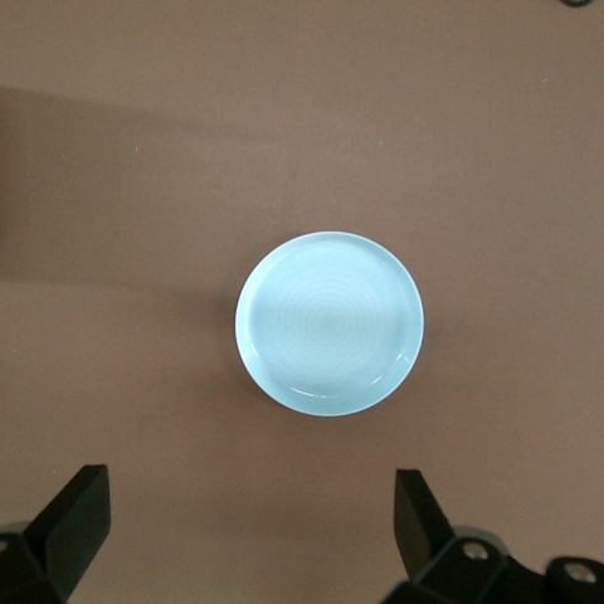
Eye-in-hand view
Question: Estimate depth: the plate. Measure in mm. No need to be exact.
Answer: 492 mm.

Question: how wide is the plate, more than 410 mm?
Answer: No.

